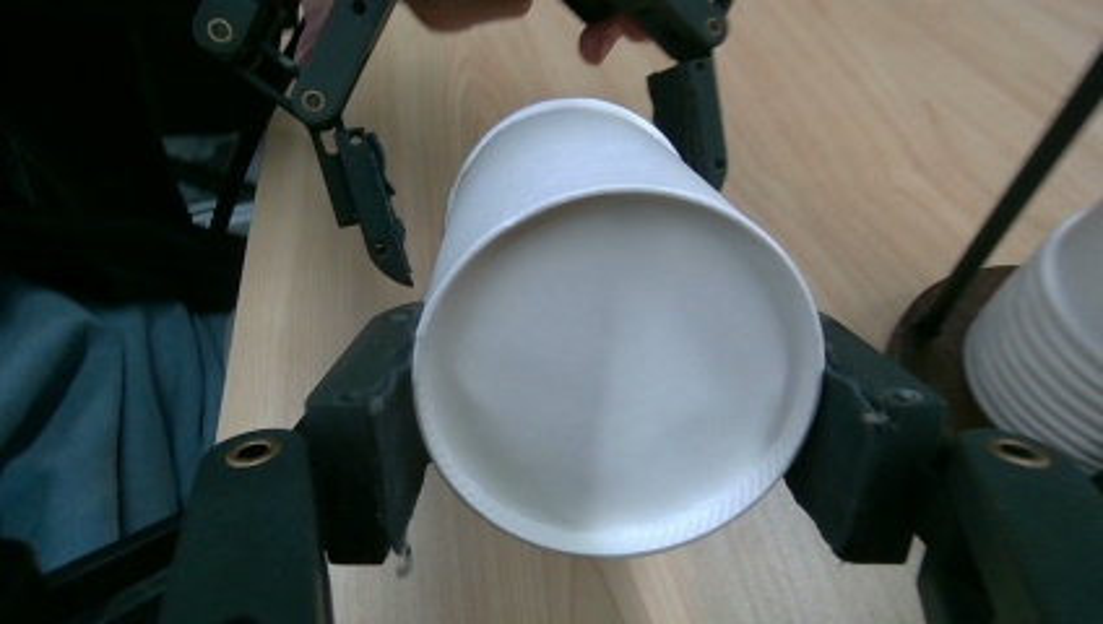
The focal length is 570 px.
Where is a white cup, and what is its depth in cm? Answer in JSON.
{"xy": [617, 347], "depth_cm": 7.5}
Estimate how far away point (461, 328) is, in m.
0.075
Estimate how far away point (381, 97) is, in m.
0.343
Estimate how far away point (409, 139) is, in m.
0.316
